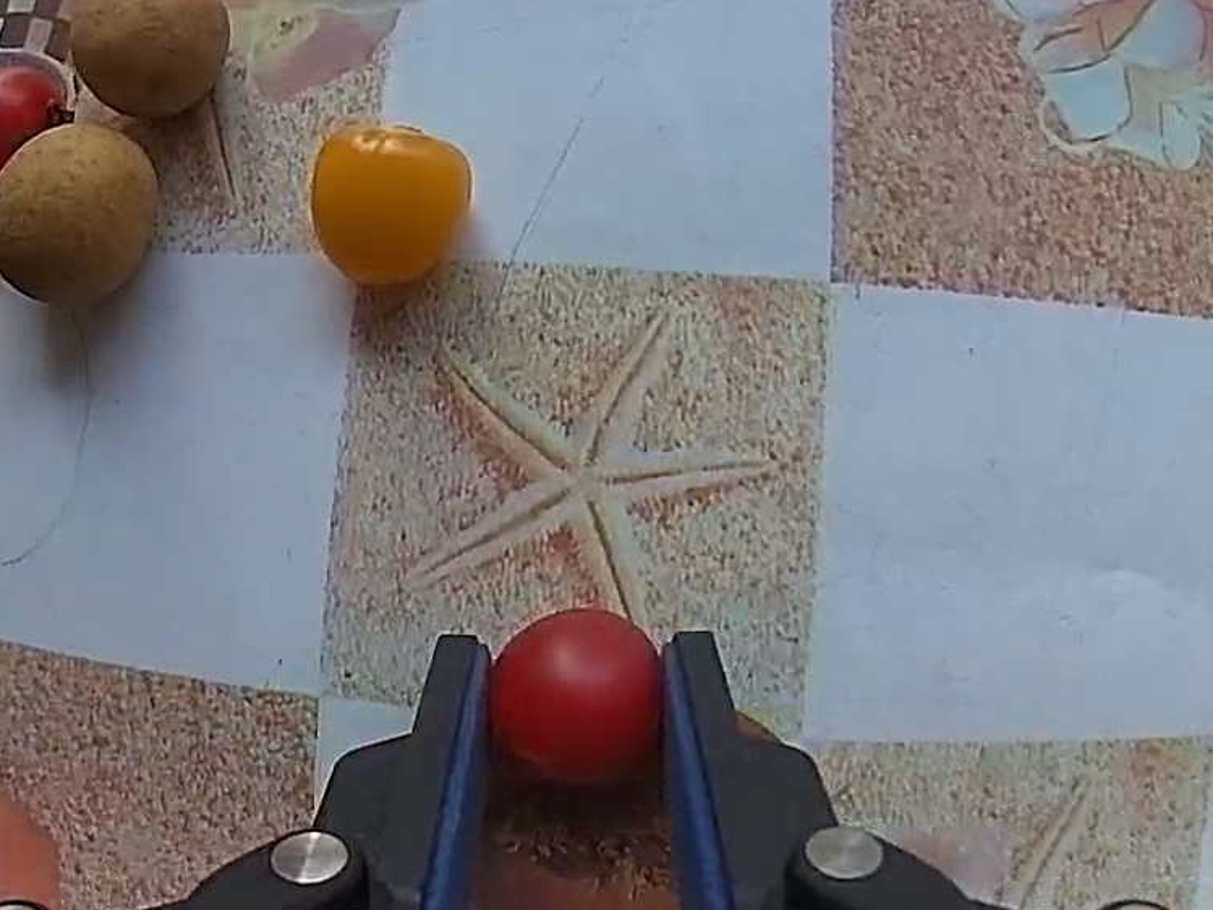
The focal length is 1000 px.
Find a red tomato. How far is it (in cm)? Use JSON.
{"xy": [578, 682], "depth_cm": 11.1}
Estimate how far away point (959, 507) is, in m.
0.127
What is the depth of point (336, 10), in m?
0.143
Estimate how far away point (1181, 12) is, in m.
0.132
